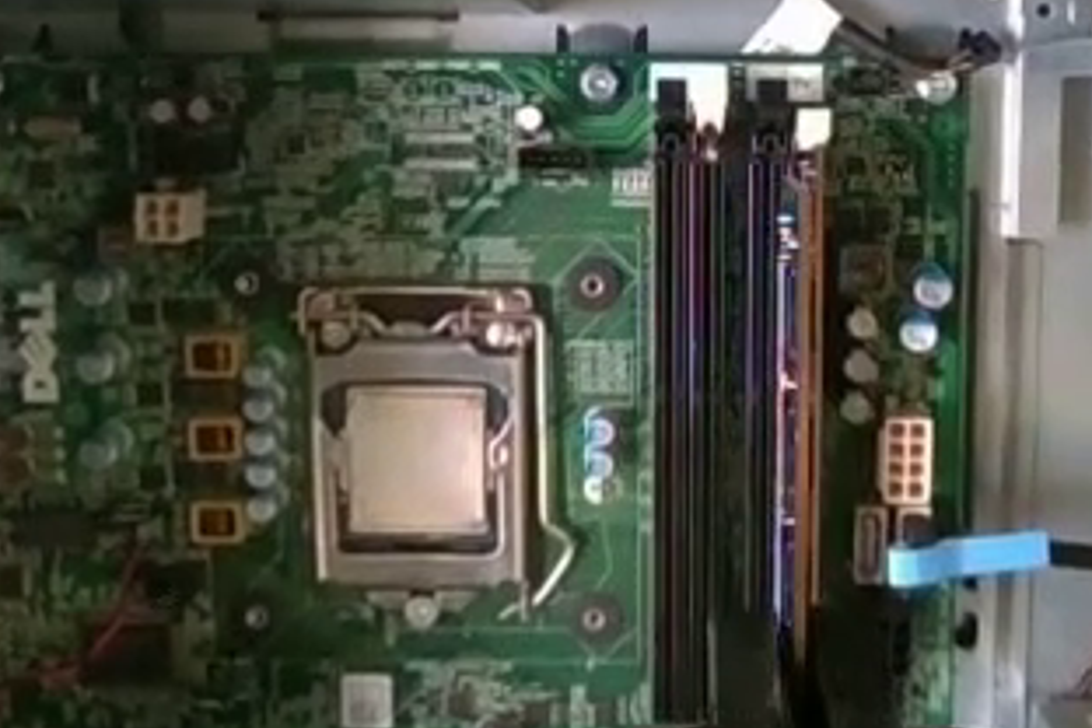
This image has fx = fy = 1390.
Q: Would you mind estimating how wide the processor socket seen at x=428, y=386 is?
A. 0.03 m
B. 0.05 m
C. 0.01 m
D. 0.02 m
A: B. 0.05 m
